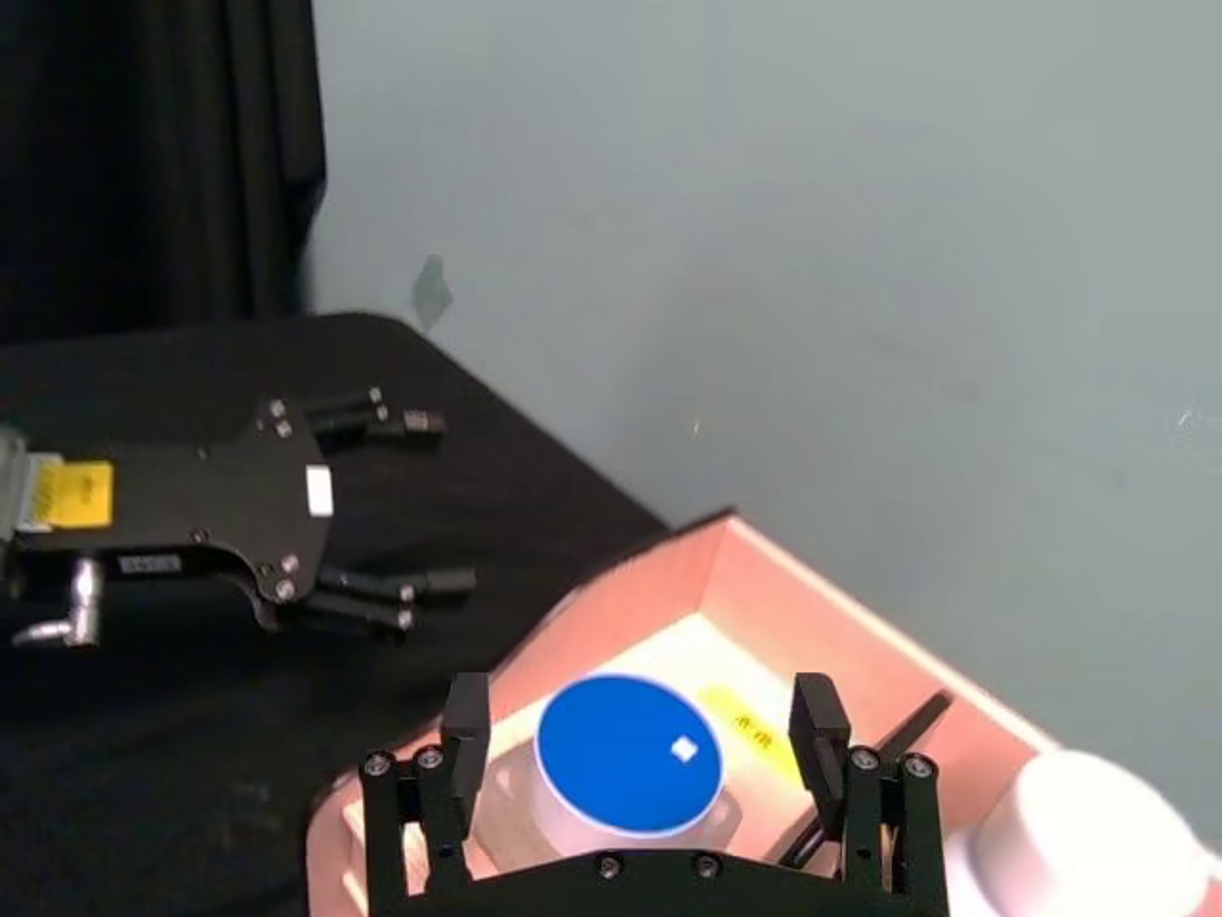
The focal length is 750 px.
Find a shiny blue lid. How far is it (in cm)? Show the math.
Pixel: (627, 753)
Opposite edges: (539, 754), (720, 754)
Apparent size = 720 - 539 = 181 px
Real size: about 4.9 cm
Depth = focal length * real size / apparent size = 750 * 4.9 / 181 = 20.3 cm
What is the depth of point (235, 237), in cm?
81.4
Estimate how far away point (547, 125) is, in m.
0.556
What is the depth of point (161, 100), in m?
0.742
